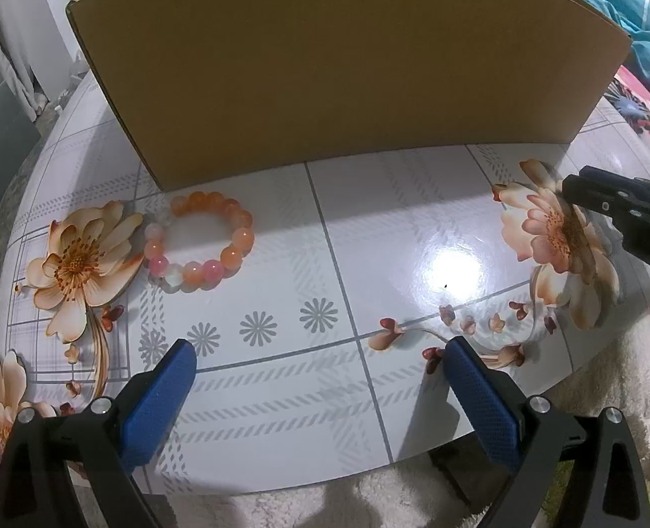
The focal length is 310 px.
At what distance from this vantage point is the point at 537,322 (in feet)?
0.392

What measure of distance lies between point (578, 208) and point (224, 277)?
0.217m

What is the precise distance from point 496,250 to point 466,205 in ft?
0.094

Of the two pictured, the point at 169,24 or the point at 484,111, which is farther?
the point at 484,111

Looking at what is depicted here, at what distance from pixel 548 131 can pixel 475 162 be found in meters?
0.078

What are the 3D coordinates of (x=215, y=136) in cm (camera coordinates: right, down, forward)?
(-5.0, -5.8, 12.5)

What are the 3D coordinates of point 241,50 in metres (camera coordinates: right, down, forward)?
(-0.030, -0.077, 0.089)

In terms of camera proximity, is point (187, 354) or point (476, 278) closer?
point (187, 354)

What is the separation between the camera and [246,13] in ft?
0.247

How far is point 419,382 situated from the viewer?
4.36 inches

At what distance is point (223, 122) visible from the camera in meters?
0.119

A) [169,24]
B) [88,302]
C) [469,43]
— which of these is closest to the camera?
[169,24]

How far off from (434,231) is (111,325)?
0.160 m

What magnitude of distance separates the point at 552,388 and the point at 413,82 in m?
0.155

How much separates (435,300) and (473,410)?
5.3cm

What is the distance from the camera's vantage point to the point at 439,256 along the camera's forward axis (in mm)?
134

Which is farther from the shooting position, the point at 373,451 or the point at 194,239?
the point at 194,239

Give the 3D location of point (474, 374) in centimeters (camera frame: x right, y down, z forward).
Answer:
(4.8, 3.5, 8.5)

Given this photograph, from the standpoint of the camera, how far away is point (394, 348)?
0.117 m

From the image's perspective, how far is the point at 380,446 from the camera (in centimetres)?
10.0

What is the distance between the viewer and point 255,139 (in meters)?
0.133

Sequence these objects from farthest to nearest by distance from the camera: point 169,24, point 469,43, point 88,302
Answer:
point 88,302 → point 469,43 → point 169,24

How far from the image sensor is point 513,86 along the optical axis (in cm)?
12.2
